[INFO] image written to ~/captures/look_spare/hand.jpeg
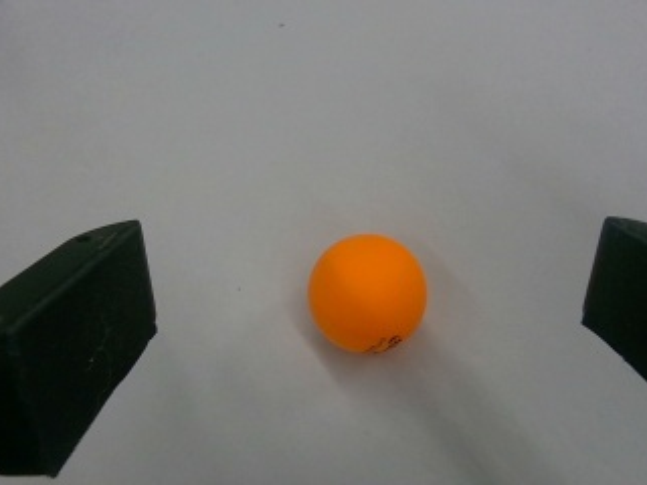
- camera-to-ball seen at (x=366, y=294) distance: 0.13 m
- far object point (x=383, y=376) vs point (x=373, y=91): Point (x=373, y=91)
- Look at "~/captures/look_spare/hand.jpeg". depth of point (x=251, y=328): 0.17 m
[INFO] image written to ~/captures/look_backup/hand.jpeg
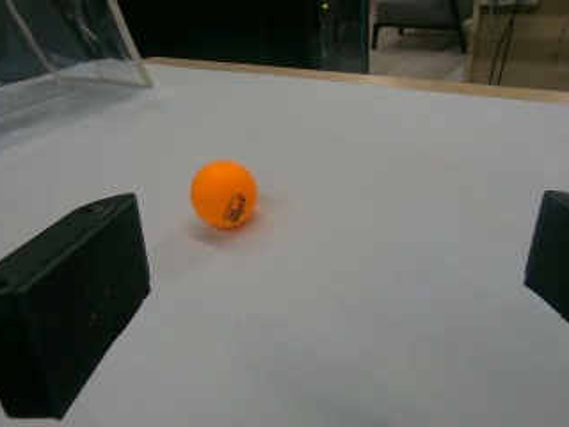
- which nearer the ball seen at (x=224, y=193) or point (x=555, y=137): The ball seen at (x=224, y=193)
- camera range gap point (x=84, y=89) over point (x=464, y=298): 0.37 m
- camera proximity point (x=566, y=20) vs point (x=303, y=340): Point (x=303, y=340)
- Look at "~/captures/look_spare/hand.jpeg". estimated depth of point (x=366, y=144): 0.20 m
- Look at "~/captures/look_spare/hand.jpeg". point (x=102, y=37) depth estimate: 0.25 m
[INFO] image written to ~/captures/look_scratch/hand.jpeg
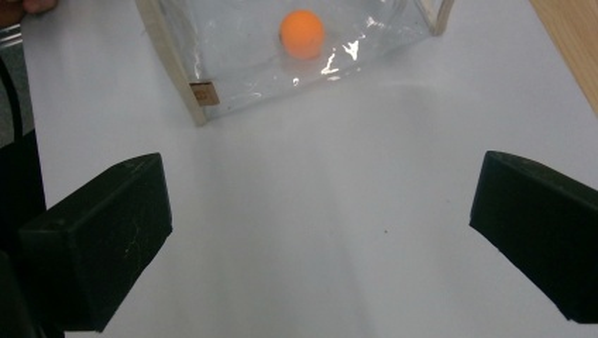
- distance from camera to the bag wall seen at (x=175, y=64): 0.21 m
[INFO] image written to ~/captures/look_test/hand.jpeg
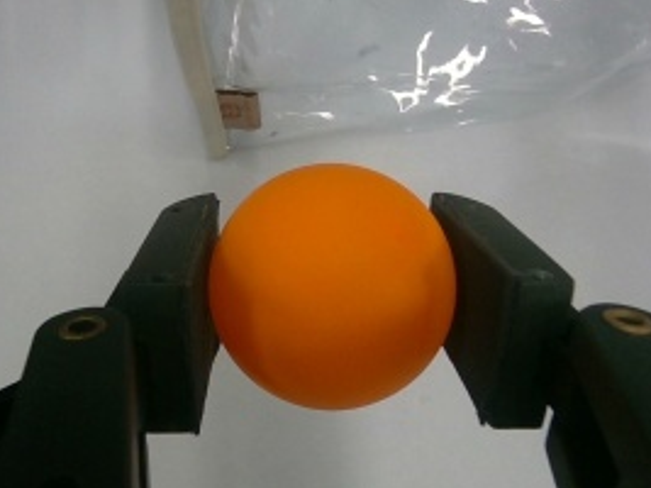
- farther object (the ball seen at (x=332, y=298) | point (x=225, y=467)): Point (x=225, y=467)
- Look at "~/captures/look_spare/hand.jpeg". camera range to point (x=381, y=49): 0.23 m
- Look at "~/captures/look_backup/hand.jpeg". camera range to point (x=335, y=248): 0.21 m
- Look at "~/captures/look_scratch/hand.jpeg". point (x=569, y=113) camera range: 0.26 m
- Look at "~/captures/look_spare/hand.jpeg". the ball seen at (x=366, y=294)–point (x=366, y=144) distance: 0.09 m
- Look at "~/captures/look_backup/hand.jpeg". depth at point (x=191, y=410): 0.15 m
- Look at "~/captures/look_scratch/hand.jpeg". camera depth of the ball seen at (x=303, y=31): 0.27 m
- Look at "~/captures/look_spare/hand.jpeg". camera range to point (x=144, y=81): 0.23 m
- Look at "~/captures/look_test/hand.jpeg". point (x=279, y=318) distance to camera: 0.09 m
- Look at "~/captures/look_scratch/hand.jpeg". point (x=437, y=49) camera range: 0.28 m
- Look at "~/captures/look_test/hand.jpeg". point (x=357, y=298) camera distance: 0.09 m
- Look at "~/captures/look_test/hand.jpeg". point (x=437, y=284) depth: 0.09 m
